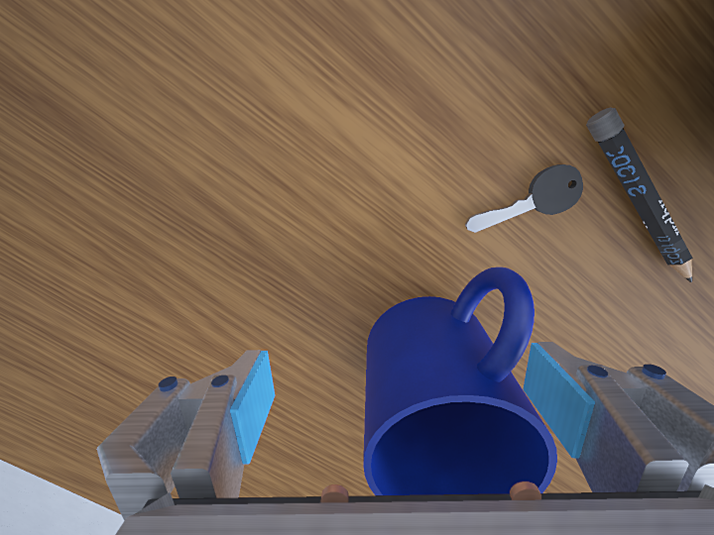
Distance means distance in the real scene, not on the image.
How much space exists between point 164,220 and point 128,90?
63 millimetres

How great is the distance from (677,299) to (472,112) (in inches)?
6.22

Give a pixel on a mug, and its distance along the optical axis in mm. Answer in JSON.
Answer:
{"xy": [446, 369], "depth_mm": 116}

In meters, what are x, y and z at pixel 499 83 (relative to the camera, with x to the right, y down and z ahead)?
(0.064, -0.083, 0.134)

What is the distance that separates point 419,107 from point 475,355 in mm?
115

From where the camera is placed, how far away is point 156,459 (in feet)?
0.24

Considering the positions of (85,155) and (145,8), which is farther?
(85,155)

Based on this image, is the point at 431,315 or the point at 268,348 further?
the point at 268,348

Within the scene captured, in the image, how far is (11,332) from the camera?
0.651 ft

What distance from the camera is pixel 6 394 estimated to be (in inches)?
8.64

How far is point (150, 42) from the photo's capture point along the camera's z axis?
135 mm

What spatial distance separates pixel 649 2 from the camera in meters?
0.12

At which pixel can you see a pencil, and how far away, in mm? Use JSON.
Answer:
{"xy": [640, 189], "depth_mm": 138}

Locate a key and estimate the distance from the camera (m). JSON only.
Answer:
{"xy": [539, 197], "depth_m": 0.147}

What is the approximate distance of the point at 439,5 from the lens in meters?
0.12

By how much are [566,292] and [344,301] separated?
0.13 meters

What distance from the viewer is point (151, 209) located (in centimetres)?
16.3

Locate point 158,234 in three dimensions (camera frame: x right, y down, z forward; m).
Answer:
(-0.113, -0.019, 0.168)

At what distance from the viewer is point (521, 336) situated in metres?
0.10

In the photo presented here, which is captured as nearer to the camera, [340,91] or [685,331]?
[340,91]
